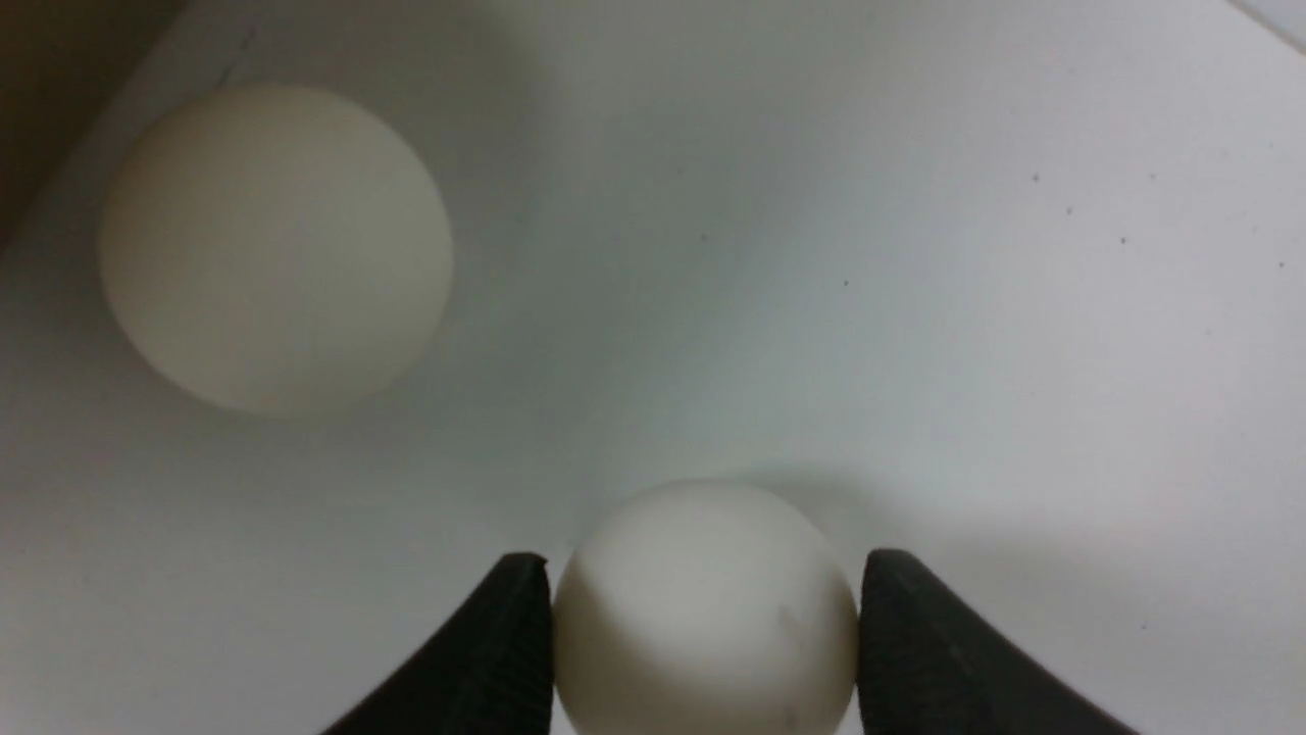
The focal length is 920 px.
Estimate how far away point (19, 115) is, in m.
0.116
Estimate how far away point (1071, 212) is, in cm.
14.7
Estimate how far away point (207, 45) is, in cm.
12.4
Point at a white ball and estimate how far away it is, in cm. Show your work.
Pixel: (705, 610)
Edges: (555, 607), (854, 607)
Apparent size = 854 − 555 = 299 px
Actual size ≈ 3.7 cm
Distance = focal length × actual size ÷ apparent size = 920 × 3.7 ÷ 299 = 11.4 cm
